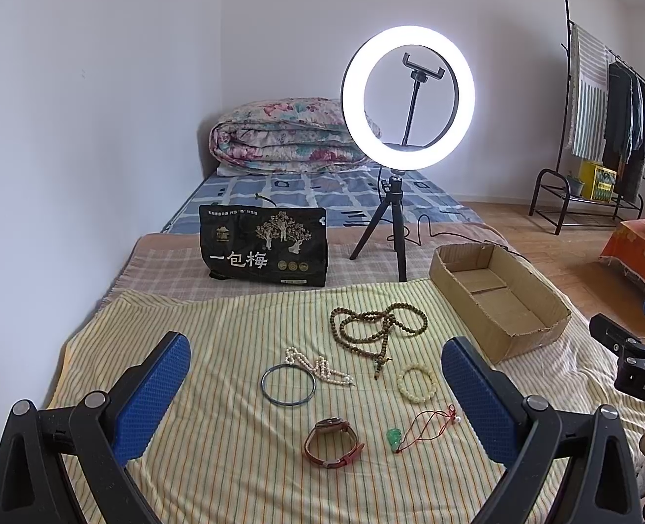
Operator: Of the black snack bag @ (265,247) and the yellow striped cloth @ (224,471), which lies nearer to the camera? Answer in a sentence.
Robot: Between the yellow striped cloth @ (224,471) and the black snack bag @ (265,247), the nearer to the camera turns out to be the yellow striped cloth.
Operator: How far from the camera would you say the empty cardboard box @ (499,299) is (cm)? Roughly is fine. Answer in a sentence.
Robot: The empty cardboard box @ (499,299) lies at roughly 51cm from the camera.
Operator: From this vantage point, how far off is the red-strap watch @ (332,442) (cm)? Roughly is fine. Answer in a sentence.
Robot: Measured from the camera, the red-strap watch @ (332,442) is 30cm away.
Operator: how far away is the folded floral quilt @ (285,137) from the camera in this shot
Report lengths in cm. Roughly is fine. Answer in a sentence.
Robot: Measured from the camera, the folded floral quilt @ (285,137) is 121cm away.
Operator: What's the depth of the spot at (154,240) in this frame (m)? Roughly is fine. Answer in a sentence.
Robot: The camera is separated from the spot at (154,240) by 0.67m.
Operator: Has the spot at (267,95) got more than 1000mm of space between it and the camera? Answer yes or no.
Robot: Yes.
